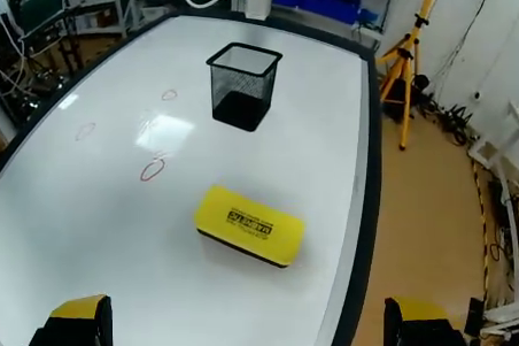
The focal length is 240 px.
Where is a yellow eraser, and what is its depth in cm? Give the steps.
Location: (248, 225)
Endpoints: (200, 205), (298, 247)
Apparent size = sqrt((298 - 200)^2 + (247 - 205)^2) = 107 px
True size: about 10.8 cm
Distance = focal length * true size / apparent size = 240 * 10.8 / 107 = 24.2 cm
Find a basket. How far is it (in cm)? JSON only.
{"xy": [240, 87], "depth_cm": 28.1}
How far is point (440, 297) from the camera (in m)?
0.963
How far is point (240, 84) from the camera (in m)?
0.277
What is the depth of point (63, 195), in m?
0.267
